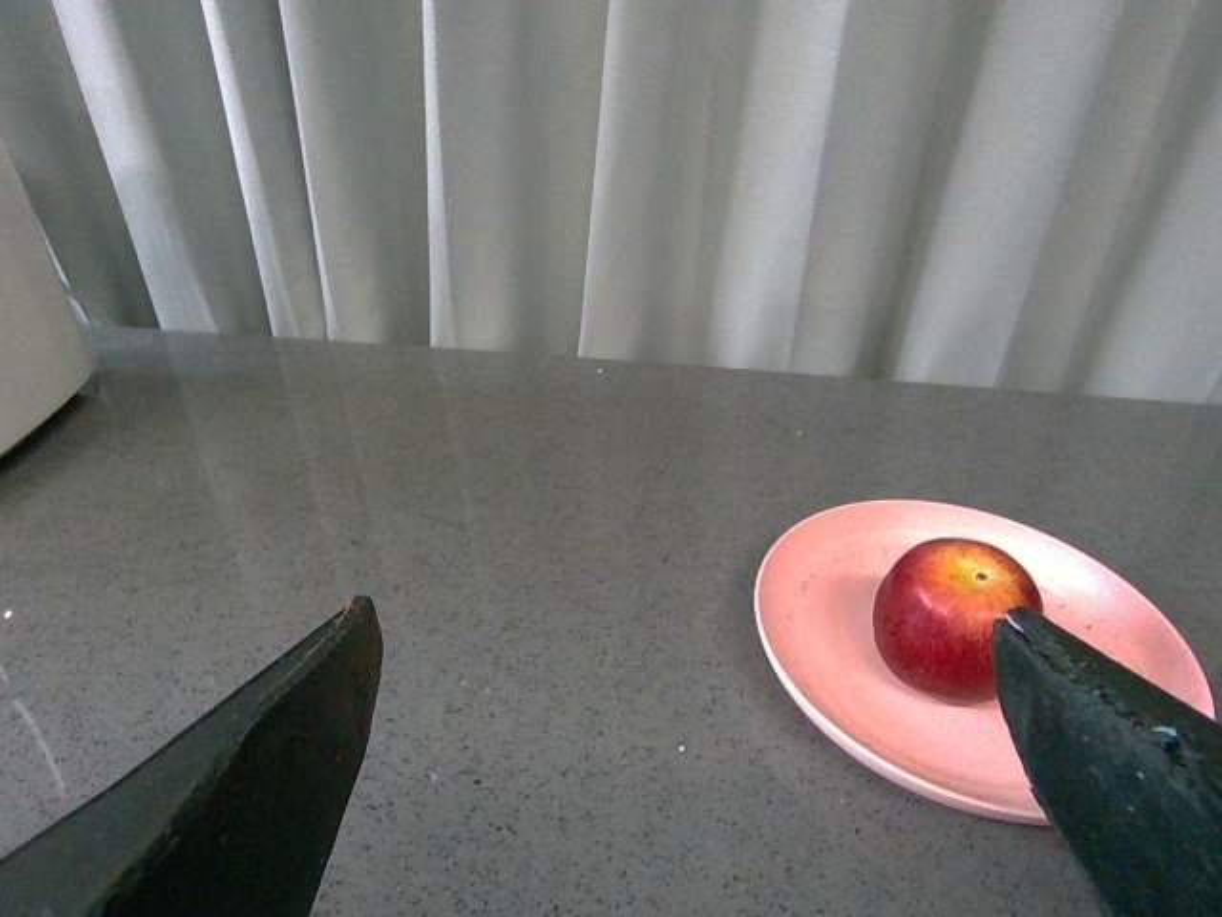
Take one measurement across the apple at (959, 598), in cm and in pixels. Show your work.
True size ≈ 8.1 cm
Endpoints: (911, 686), (990, 544)
Size in pixels = √((990 − 911)² + (686 − 544)²) = 162 px
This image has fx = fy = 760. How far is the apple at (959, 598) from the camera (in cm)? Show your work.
Distance from the camera = focal length × true size ÷ size in pixels = 760 × 8.1 ÷ 162 = 38.0 cm
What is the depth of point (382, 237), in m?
0.73
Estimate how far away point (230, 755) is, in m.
0.07
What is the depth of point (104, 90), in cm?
66.6
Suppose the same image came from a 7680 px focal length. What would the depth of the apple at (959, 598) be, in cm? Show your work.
Distance from the camera = focal length × true size ÷ size in pixels = 7680 × 8.1 ÷ 162 = 384.0 cm
